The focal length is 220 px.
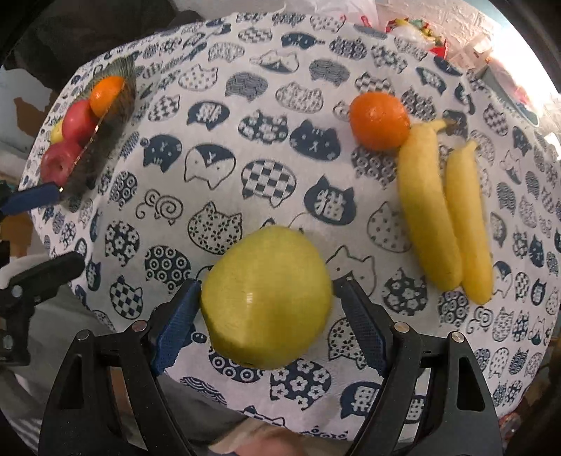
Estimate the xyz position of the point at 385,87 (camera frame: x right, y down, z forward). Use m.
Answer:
(0.111, -0.136, 0.157)

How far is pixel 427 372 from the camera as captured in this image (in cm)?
10.5

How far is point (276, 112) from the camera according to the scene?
0.544ft

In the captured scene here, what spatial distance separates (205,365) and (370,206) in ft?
0.552

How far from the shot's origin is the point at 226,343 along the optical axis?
79 millimetres

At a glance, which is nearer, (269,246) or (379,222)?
(269,246)

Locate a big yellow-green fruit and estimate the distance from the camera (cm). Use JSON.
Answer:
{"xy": [266, 298], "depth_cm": 8.1}

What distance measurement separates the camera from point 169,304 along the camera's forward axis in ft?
0.277

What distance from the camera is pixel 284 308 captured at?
0.080 m

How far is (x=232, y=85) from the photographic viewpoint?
170 mm

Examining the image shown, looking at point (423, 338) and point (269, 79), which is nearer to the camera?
point (423, 338)

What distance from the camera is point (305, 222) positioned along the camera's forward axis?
0.153m

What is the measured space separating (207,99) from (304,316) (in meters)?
0.191

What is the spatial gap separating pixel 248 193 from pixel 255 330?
10.5 centimetres

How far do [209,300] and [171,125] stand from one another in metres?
0.159

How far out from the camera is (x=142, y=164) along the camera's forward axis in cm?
16.2

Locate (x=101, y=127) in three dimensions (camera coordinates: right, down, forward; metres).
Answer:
(-0.168, -0.099, 0.148)
